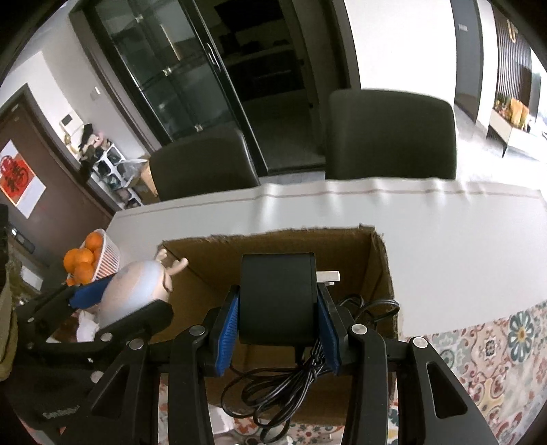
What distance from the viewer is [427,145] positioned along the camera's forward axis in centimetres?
41.4

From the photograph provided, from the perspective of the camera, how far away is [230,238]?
199 millimetres

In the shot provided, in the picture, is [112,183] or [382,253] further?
[112,183]

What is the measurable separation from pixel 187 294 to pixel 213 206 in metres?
0.255

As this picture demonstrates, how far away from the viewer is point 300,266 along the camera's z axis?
0.111 metres

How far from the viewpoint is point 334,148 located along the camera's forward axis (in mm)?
525

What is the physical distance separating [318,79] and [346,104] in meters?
0.869

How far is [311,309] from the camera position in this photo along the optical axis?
101 mm

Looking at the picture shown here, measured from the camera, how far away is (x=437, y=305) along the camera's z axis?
22.5 cm

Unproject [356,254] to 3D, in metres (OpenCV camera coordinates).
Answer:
(0.071, 0.017, 0.180)

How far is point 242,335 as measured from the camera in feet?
0.327

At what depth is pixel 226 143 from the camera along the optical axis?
0.453 meters

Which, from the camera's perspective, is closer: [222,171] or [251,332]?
[251,332]

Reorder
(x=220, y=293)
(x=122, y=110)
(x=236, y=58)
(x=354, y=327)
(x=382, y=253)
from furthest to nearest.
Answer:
(x=236, y=58)
(x=122, y=110)
(x=220, y=293)
(x=382, y=253)
(x=354, y=327)

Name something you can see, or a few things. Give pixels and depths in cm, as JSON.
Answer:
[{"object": "box", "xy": [379, 270], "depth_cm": 15.3}, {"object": "black power adapter", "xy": [278, 297], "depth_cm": 10.4}]

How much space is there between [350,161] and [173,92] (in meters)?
1.312

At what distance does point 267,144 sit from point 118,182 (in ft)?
4.704

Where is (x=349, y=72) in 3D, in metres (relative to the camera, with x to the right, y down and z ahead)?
(0.367, -0.822, 0.776)
